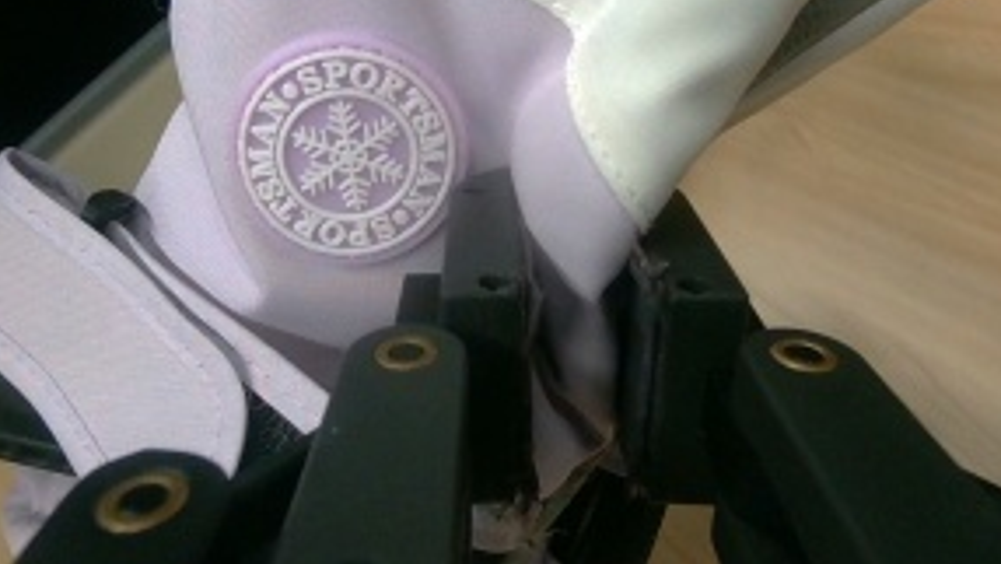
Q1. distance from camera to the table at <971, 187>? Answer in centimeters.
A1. 27.0 centimeters

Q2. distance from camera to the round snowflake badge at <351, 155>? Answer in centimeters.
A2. 9.2 centimeters

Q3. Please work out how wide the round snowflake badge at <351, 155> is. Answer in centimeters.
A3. 2.6 centimeters

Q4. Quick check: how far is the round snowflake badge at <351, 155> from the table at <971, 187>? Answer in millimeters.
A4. 261 millimeters

